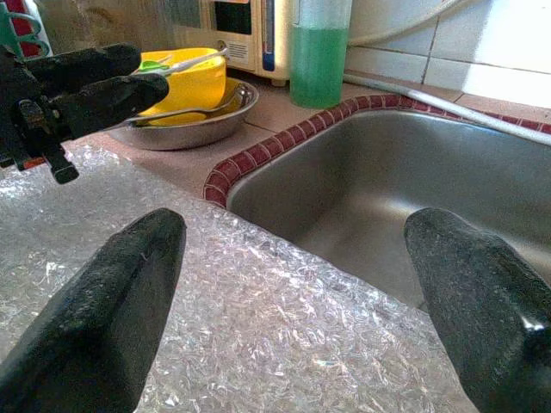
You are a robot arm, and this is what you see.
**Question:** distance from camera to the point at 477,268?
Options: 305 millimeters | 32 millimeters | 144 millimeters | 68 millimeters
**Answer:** 68 millimeters

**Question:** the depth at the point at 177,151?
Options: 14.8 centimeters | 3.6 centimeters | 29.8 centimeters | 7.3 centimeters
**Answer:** 29.8 centimeters

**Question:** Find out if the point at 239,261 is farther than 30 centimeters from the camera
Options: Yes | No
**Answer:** No

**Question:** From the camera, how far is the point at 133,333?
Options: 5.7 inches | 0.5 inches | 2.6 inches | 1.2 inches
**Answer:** 2.6 inches

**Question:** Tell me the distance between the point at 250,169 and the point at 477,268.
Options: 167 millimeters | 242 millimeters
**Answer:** 242 millimeters

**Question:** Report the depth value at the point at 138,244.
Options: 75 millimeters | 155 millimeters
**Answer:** 75 millimeters

